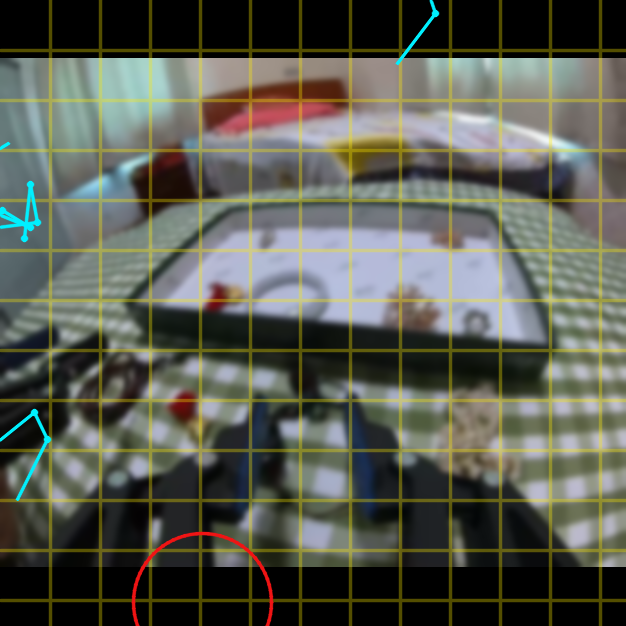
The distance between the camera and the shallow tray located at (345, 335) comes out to 7 inches.
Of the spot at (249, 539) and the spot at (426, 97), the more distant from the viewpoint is the spot at (426, 97).
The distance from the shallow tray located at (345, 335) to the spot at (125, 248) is 19 inches.
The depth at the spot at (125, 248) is 18 inches.
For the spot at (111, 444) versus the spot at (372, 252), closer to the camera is the spot at (111, 444).
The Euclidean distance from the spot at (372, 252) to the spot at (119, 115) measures 99 inches.
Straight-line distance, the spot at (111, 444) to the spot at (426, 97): 89 inches.
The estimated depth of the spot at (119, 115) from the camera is 61 inches.
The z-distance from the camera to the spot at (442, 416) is 6 inches.
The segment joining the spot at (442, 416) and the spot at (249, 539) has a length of 5 inches.
